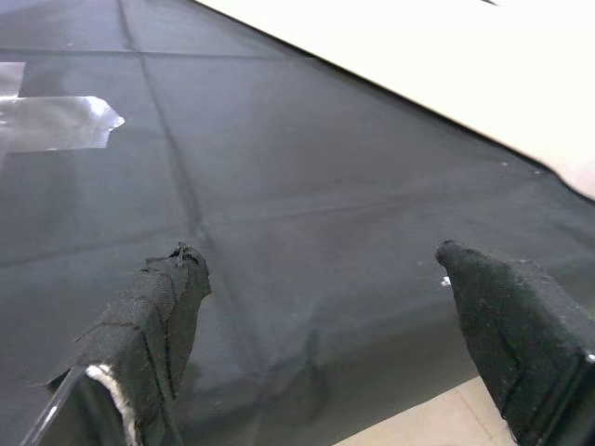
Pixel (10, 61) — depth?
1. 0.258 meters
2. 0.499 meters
1
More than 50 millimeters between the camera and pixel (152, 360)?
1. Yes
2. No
1
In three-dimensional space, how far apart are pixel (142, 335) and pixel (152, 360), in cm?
0.7 centimeters
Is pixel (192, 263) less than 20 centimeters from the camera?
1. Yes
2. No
1
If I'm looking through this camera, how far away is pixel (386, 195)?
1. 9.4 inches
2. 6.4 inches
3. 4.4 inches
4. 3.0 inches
1
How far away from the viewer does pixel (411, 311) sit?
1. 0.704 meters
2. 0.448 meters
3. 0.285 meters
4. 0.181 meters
4
